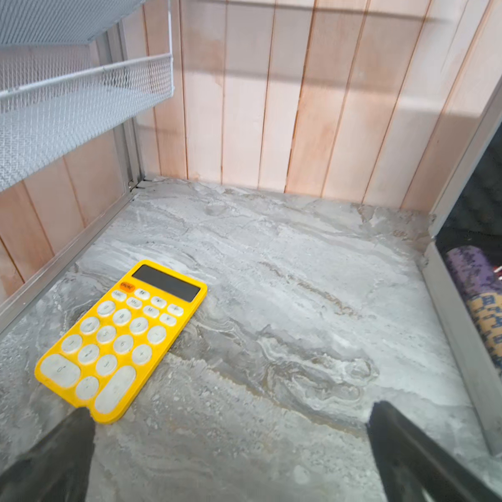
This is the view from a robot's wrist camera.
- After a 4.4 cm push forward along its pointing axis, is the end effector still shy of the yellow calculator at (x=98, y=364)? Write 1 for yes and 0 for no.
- 1
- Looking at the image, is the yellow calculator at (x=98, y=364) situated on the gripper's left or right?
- Left
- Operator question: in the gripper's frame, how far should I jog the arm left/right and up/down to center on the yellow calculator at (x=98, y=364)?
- Left 10.6 cm, then down 8.5 cm
